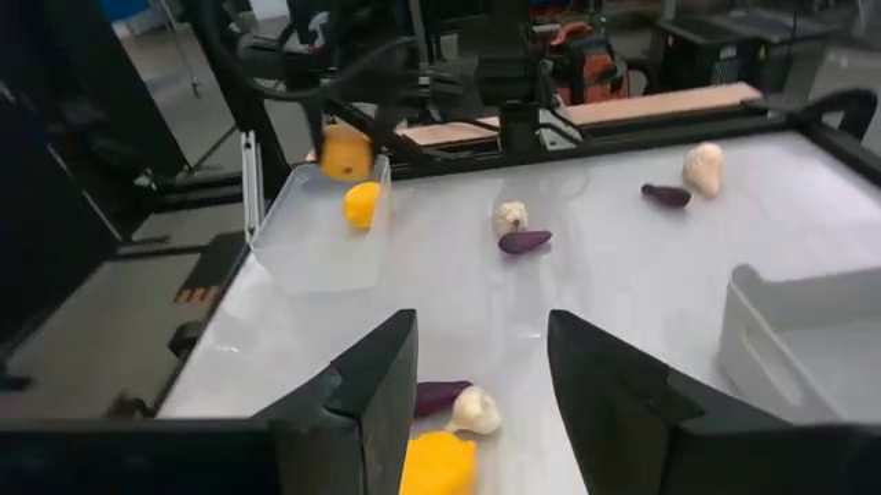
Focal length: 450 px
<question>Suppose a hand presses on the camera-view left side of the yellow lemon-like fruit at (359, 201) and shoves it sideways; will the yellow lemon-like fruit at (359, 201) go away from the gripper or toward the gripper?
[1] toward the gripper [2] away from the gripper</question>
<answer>1</answer>
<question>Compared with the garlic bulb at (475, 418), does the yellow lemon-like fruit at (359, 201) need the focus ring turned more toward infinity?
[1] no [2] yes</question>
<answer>2</answer>
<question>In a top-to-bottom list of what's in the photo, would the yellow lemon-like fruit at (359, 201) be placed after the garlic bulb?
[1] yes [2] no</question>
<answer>2</answer>
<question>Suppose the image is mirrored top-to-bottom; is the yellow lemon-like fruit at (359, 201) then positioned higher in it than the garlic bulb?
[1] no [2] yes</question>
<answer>1</answer>
